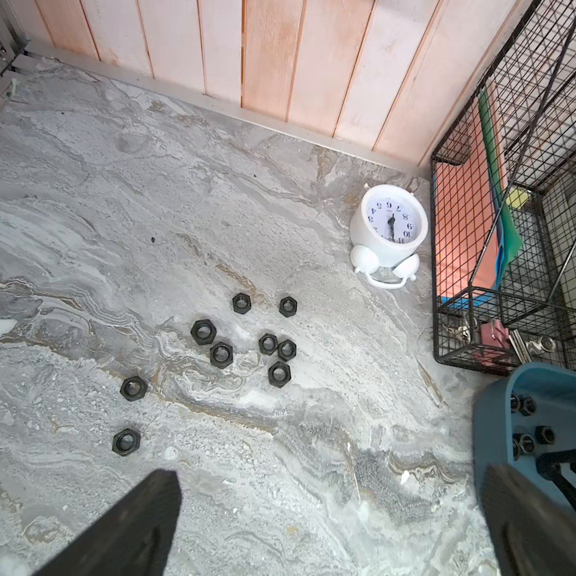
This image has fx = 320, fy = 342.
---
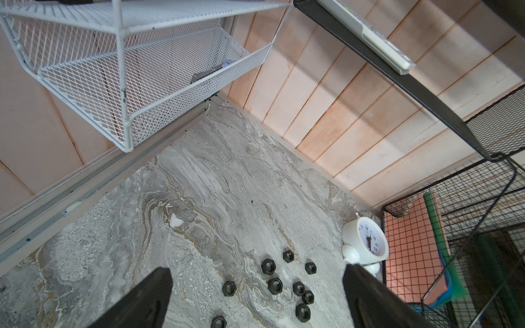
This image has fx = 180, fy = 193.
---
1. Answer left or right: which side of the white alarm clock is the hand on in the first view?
left
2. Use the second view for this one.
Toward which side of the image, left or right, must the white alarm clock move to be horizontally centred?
left
